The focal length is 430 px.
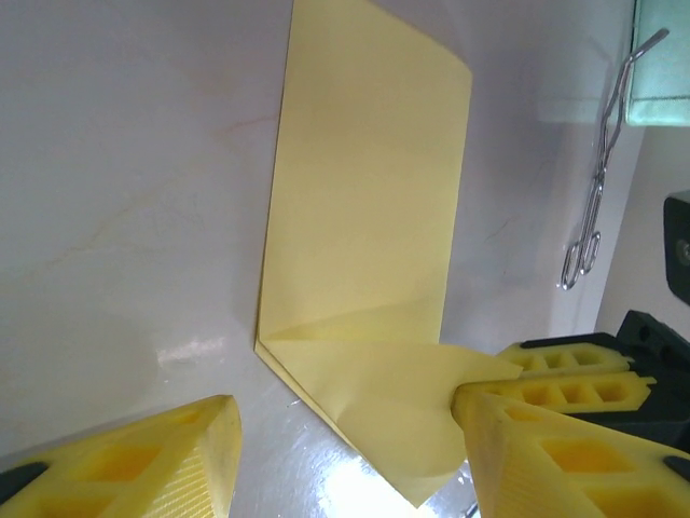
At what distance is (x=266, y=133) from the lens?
106 mm

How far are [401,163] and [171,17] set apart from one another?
89mm

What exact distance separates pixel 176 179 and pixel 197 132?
0.037 feet

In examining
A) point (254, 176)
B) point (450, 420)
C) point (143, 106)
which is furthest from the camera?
point (450, 420)

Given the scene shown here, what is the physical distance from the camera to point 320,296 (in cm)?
13.6

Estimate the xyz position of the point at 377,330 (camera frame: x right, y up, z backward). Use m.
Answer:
(0.013, -0.028, -0.166)

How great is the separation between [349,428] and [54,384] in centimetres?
10.3

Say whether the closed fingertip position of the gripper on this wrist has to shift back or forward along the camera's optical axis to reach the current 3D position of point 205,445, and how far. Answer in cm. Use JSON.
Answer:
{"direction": "back", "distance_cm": 1.9}

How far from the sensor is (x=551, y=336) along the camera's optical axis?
416 millimetres

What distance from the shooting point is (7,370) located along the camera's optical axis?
0.07 meters

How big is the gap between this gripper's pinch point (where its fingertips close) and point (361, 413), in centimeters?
6.5

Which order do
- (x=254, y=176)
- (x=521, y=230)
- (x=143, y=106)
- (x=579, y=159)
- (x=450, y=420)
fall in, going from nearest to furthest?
(x=143, y=106), (x=254, y=176), (x=450, y=420), (x=521, y=230), (x=579, y=159)

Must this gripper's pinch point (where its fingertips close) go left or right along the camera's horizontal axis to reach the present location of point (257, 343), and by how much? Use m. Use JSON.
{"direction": "left", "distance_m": 0.026}

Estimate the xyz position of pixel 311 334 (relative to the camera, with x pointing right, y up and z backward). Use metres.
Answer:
(-0.011, -0.024, -0.136)

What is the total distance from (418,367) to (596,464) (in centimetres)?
8.4

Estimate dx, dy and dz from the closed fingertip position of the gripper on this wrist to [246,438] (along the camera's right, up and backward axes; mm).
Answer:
(-31, -18, -31)

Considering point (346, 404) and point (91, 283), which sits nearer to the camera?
point (91, 283)

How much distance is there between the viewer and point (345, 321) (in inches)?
5.83

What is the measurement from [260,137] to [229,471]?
0.249 feet

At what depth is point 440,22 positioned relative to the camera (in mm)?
151

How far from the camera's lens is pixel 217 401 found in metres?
0.09

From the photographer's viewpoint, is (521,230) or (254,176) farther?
(521,230)

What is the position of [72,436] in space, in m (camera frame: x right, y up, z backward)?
(-0.056, -0.037, -0.086)

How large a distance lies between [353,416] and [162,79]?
4.86 inches

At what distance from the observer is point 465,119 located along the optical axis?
181 mm

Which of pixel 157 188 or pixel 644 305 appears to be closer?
pixel 157 188

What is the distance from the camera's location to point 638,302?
0.64 metres
